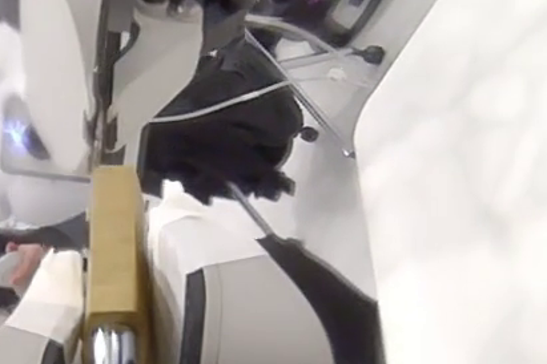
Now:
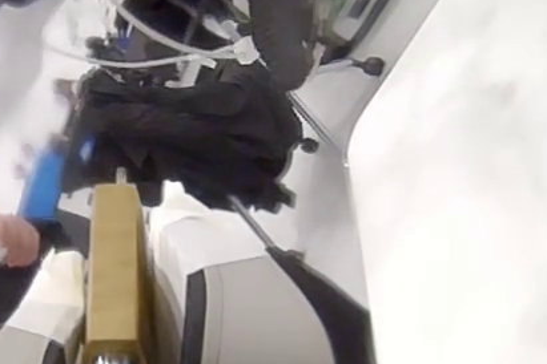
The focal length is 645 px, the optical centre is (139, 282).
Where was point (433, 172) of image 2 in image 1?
[436, 158]
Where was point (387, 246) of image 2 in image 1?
[391, 231]
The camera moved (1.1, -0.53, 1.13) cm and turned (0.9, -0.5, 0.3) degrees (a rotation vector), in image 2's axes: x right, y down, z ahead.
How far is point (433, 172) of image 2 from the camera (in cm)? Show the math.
Match in image 1: (436, 158)
Lens distortion: small
With the camera's turn undone = (436, 158) rotated by (-0.9, 0.5, -0.3) degrees = (441, 166)
Shift in x = 441 - 433 = 8 px, too small to triangulate
Estimated depth ≈ 40.3 cm
